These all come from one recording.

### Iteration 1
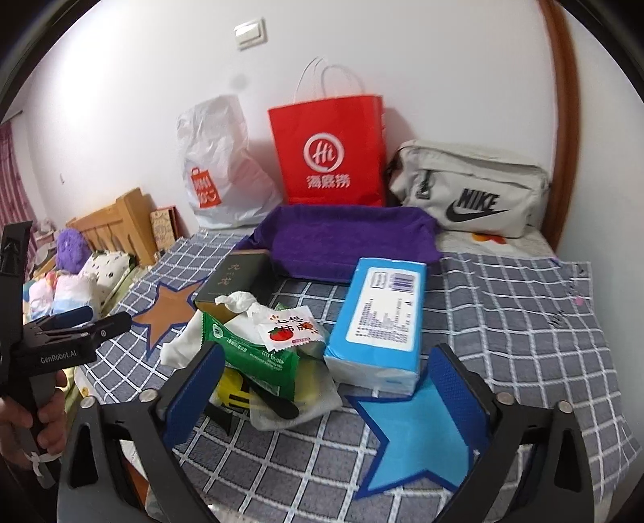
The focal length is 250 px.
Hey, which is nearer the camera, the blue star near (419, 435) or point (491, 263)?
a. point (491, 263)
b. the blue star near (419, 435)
b

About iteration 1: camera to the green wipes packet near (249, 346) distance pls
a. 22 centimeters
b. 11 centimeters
a

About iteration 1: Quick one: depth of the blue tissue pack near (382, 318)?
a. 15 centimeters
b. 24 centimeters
b


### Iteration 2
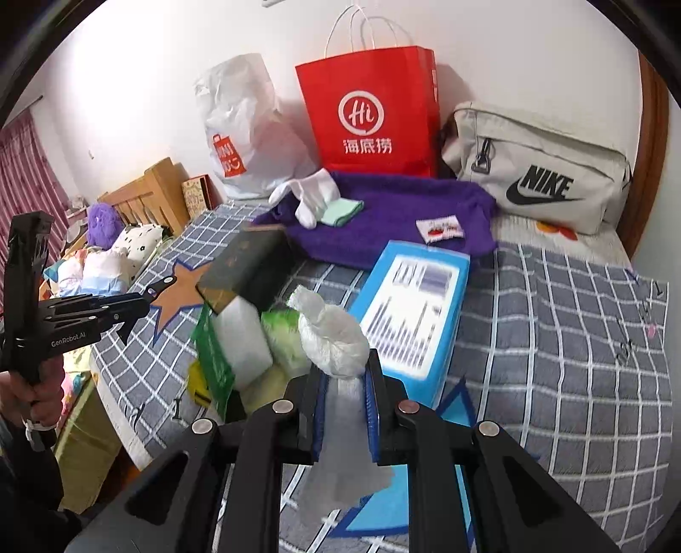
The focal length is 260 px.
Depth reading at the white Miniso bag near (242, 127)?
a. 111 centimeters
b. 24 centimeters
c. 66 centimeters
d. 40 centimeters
d

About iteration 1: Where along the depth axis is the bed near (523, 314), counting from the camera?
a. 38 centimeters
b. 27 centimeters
b


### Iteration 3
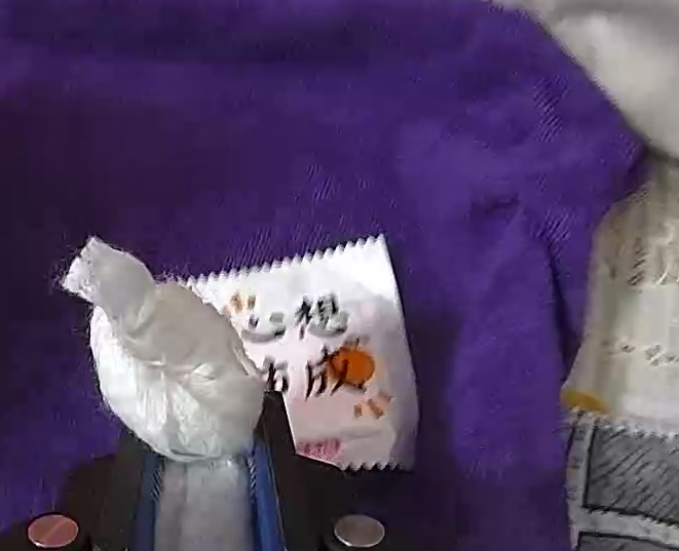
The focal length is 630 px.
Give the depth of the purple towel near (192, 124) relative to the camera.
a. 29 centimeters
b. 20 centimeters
b

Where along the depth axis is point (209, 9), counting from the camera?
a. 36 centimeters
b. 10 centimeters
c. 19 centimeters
c

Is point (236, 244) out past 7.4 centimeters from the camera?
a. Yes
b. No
a


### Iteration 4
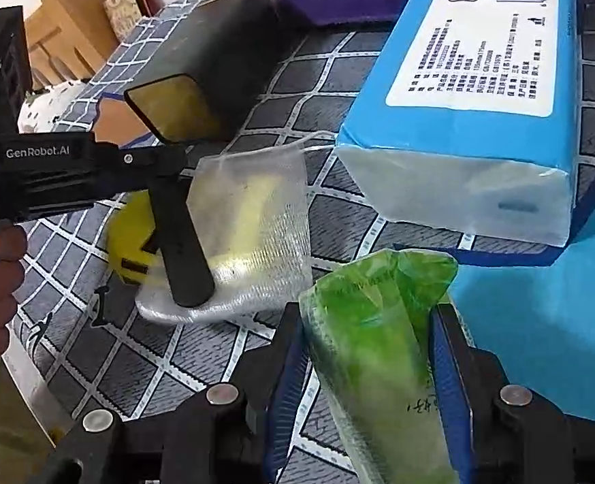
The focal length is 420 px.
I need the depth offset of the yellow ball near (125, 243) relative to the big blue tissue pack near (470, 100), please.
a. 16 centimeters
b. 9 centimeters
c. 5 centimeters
b

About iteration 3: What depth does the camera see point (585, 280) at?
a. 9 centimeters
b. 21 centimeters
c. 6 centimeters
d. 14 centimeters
d

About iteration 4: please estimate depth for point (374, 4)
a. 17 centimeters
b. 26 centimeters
b

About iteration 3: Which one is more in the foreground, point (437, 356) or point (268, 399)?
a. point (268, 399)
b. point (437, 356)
a

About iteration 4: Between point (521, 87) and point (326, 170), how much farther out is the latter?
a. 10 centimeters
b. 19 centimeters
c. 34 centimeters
a

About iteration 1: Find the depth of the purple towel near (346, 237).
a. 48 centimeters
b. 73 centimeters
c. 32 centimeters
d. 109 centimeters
a

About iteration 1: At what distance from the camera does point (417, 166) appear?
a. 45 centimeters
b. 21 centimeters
a

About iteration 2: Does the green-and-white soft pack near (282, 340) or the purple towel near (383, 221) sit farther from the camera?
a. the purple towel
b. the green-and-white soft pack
a

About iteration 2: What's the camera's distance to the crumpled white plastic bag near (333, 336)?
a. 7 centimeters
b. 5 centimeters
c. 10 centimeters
c

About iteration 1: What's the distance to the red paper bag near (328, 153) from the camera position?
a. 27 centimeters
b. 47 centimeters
b

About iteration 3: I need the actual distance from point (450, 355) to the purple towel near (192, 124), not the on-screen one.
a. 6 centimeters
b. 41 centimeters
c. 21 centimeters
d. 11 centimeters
d

